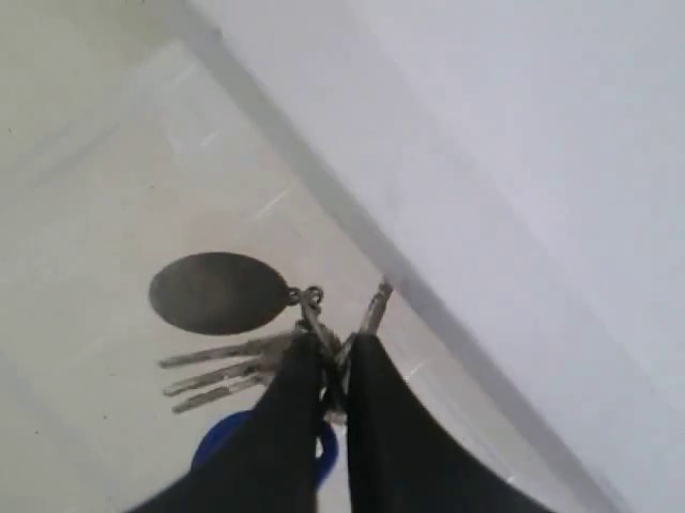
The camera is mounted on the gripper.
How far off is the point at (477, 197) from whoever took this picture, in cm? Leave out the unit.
32.1
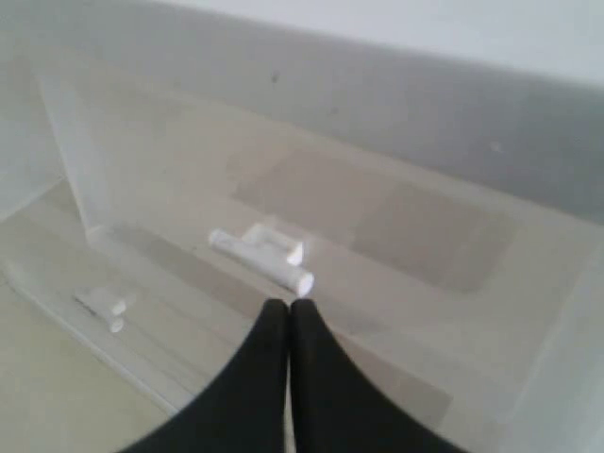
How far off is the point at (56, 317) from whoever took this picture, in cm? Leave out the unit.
31.6
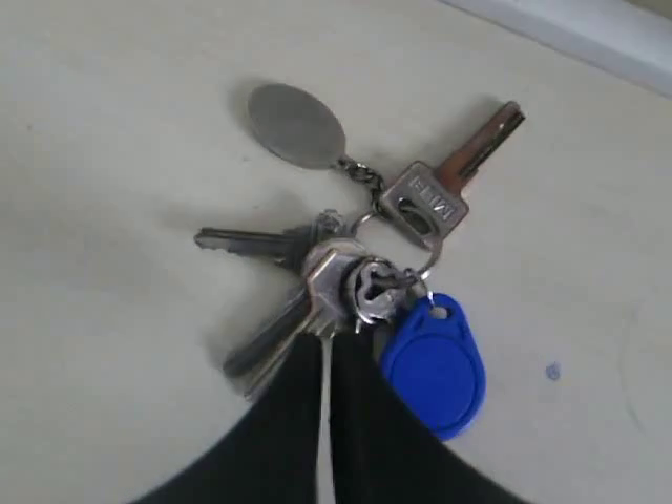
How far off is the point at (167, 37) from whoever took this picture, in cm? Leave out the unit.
19.4
